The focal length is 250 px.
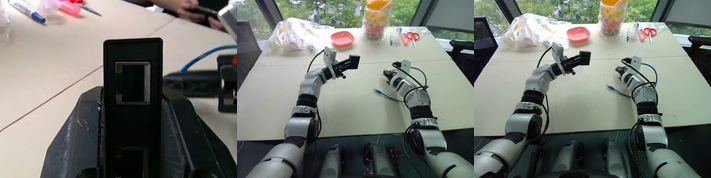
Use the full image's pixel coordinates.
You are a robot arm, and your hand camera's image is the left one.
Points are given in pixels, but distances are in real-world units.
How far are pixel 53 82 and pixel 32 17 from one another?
243mm

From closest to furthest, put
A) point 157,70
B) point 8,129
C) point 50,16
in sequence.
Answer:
point 157,70 → point 8,129 → point 50,16

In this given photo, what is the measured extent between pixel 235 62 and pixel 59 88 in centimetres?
20.7

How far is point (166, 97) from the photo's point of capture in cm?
8.2

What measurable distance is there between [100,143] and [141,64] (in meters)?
0.030

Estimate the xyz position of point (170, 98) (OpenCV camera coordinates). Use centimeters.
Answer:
(1.6, 0.3, 8.0)

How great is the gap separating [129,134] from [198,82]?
223 mm

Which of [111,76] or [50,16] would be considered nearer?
[111,76]

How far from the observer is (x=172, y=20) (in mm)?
708

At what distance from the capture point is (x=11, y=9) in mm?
523

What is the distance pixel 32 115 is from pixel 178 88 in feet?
0.556

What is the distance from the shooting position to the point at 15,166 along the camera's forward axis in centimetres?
21.6

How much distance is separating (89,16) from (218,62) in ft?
1.251

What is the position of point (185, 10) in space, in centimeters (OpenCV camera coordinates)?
(23.2, -27.3, 86.6)

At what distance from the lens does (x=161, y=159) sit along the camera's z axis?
0.080 meters

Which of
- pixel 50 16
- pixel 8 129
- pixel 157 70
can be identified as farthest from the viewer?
pixel 50 16

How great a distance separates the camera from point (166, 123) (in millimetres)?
76

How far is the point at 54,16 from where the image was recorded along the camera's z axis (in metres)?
0.542

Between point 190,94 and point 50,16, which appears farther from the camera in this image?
point 50,16

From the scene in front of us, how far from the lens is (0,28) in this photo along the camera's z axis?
0.415 m

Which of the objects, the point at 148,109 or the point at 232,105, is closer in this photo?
the point at 148,109

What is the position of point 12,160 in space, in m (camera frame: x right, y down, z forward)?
(-0.094, 0.064, 0.220)

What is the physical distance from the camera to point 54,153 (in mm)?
65
